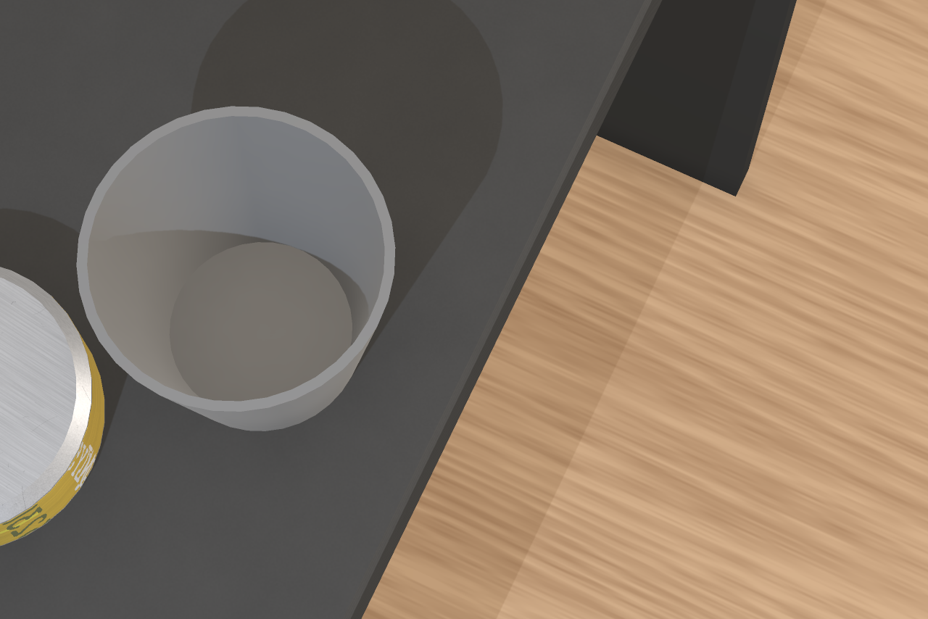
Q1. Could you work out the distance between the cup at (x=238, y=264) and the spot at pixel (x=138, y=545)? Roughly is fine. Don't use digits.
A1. nine centimetres

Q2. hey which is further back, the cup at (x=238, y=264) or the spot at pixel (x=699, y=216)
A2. the spot at pixel (x=699, y=216)

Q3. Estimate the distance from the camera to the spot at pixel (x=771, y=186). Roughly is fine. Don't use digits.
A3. one hundred sixty-five centimetres

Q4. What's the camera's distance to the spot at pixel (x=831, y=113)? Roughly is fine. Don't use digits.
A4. one hundred sixty-seven centimetres

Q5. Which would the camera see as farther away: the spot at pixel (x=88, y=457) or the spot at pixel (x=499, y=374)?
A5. the spot at pixel (x=499, y=374)

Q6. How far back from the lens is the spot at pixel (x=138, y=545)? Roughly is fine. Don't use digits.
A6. eighty centimetres

